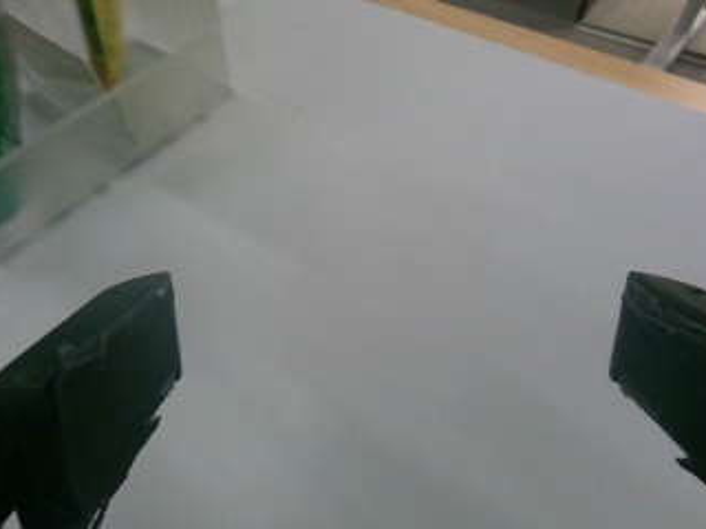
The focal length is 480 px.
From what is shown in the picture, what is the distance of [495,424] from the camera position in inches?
7.26

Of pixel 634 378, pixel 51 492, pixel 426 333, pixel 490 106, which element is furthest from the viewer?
pixel 490 106

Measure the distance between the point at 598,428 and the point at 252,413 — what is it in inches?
5.29

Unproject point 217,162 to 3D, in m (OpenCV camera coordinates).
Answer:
(-0.079, -0.060, 0.278)

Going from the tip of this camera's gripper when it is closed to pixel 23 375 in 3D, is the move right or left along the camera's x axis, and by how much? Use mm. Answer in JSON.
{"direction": "left", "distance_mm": 49}

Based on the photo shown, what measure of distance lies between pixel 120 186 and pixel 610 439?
27.0 centimetres

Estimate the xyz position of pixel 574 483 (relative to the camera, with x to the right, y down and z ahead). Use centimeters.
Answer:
(7.9, 7.8, 17.0)

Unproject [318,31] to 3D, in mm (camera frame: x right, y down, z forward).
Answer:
(-25, -171, 351)

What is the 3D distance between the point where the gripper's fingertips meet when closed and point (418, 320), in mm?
104

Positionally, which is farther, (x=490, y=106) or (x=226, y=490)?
(x=490, y=106)

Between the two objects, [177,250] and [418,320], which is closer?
[418,320]

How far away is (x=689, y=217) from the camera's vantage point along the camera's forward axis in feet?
0.771

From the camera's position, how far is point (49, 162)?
232mm

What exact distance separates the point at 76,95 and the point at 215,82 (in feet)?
0.265

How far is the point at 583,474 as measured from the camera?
172mm

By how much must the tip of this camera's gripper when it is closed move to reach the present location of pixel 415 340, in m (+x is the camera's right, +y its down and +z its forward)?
(0.018, 0.026, 0.095)

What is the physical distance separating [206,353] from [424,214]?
0.126 metres

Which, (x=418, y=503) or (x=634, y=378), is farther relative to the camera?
(x=418, y=503)

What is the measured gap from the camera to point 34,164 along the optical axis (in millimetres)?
227

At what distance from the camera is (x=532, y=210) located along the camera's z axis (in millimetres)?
244

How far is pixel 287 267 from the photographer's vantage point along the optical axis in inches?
9.18

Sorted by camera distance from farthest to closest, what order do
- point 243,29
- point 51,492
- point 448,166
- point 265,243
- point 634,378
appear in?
point 243,29 → point 448,166 → point 265,243 → point 634,378 → point 51,492

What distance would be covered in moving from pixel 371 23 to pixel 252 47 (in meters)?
0.090

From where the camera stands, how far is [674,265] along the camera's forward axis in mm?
219

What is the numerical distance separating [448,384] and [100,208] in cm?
20.6

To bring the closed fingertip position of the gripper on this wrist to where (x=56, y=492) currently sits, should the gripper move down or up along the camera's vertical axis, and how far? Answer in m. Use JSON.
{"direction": "down", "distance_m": 0.022}

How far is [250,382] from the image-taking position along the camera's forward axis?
0.201 m
